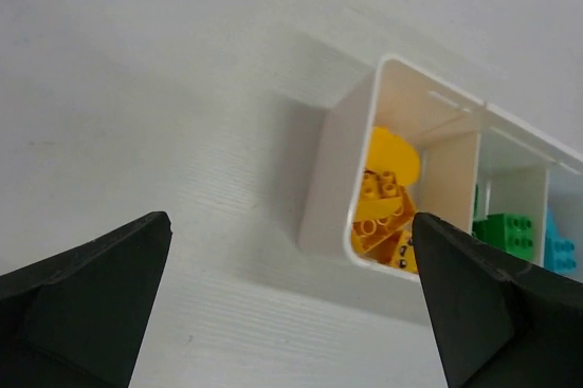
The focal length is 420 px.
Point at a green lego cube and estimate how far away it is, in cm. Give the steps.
Pixel: (507, 234)
Edges: (485, 229), (532, 239)
Size in pixels = sqrt((532 - 485)^2 + (239 - 229)^2) = 48 px
Physical size: about 4.0 cm
Distance = focal length * physical size / size in pixels = 420 * 4.0 / 48 = 35.0 cm
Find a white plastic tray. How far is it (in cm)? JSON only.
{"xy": [470, 144], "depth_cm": 33.5}
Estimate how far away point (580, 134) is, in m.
0.519
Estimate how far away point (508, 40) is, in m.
0.484
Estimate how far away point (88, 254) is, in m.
0.098
